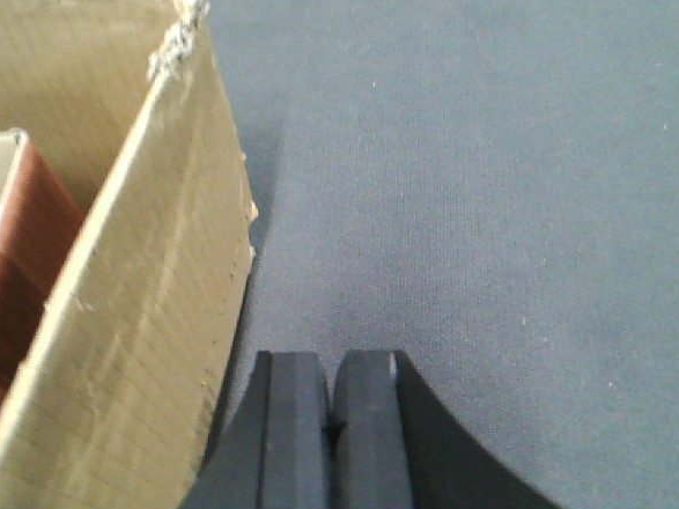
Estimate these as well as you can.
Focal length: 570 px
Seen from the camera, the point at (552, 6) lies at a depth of 53.0 cm.
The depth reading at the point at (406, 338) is 37.3 cm.
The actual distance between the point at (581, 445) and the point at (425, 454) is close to 28.1 cm.
